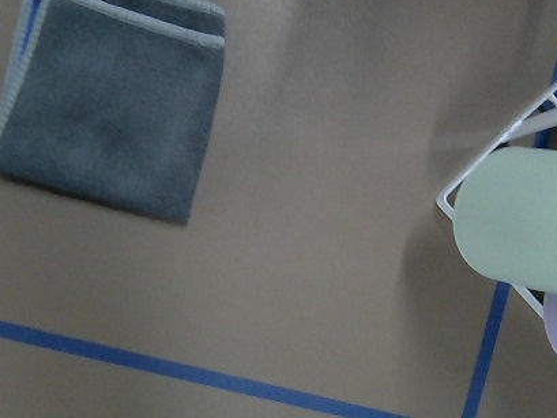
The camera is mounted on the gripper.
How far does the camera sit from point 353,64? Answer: 413 mm
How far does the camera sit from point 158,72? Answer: 385 mm
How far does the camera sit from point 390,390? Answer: 407 mm
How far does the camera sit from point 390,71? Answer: 416 mm
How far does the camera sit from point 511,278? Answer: 332 mm
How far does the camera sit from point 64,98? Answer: 378 mm
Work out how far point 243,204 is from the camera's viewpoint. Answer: 400 mm
